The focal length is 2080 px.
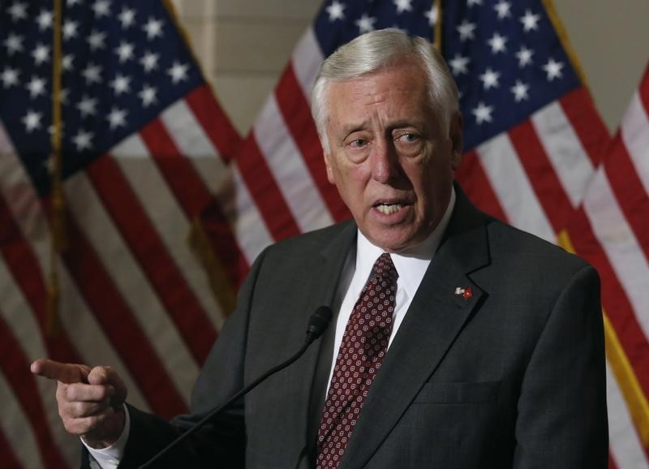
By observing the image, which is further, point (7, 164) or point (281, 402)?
point (7, 164)

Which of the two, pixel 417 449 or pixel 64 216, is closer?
pixel 417 449

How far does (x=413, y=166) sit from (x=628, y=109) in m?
2.99

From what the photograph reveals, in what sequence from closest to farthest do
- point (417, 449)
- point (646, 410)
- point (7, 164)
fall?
point (417, 449)
point (646, 410)
point (7, 164)

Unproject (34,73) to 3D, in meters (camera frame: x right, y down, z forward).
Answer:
(-1.10, -0.61, 7.89)

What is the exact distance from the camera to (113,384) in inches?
140

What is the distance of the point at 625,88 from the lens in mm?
8242

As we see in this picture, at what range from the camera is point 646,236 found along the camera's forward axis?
634 cm

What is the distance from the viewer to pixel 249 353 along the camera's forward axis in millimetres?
4113

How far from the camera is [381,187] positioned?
371 centimetres

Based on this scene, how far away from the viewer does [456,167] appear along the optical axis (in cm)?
394

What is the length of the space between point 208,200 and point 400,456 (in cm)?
464

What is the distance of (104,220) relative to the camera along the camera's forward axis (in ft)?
26.1

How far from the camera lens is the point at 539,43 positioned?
23.4 ft

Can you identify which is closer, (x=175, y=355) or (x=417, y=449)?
(x=417, y=449)

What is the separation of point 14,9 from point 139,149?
715mm

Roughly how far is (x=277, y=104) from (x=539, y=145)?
1095 millimetres

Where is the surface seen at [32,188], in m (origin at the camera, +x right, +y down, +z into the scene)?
(-1.09, -0.17, 7.77)

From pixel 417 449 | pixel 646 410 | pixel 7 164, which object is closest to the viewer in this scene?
pixel 417 449

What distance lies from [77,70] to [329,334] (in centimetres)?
422

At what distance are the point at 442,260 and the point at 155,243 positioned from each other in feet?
14.1

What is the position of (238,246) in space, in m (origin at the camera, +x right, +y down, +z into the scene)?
(-0.32, 0.04, 7.77)

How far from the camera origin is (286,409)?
3820 mm
